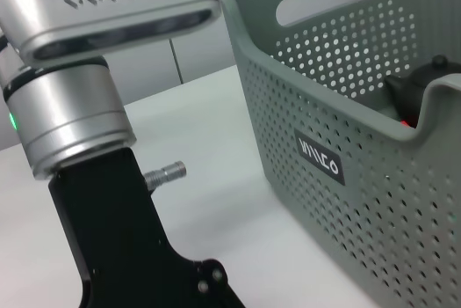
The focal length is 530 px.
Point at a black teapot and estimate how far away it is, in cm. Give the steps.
Pixel: (406, 90)
Edges: (395, 106), (445, 57)
Size in pixels = sqrt((445 - 395)**2 + (106 - 57)**2) = 70 px
Actual size ~ 6.4 cm
Distance = focal length * actual size / size in pixels = 530 * 6.4 / 70 = 48.5 cm
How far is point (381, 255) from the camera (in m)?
0.317
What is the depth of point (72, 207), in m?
0.251
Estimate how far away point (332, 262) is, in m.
0.394
